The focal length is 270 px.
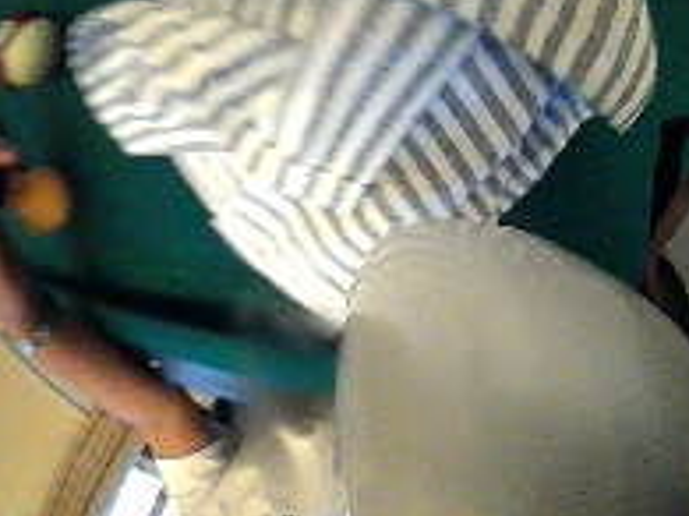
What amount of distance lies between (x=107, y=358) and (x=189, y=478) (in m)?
0.26

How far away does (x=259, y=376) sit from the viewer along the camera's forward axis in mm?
207

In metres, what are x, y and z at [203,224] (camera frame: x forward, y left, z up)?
(0.170, 0.095, 0.022)

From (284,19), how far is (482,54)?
69 mm

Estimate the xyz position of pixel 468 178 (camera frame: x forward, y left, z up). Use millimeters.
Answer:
(112, -54, 34)

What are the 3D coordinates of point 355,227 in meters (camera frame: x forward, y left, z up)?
(0.133, -0.005, 0.015)

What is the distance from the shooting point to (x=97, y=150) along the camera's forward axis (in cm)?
14.1

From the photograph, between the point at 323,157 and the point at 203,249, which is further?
the point at 203,249

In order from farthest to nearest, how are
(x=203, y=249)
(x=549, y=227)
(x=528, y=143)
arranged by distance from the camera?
(x=203, y=249)
(x=549, y=227)
(x=528, y=143)

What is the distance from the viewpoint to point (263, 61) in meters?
0.08

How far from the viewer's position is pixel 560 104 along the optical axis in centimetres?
8.4

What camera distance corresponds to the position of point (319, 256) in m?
0.15

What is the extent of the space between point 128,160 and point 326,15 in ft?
0.53

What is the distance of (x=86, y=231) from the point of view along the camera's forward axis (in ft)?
0.64

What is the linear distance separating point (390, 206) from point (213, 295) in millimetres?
167

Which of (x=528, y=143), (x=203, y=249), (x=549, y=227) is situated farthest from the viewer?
(x=203, y=249)

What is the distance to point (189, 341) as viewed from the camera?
0.665 ft

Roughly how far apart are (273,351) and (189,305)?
0.10 meters

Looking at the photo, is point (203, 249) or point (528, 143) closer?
point (528, 143)

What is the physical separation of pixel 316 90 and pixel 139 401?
0.37 m

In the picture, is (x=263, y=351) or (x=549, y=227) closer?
(x=549, y=227)

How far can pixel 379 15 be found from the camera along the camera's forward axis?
66 mm

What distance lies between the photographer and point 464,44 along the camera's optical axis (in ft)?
0.23
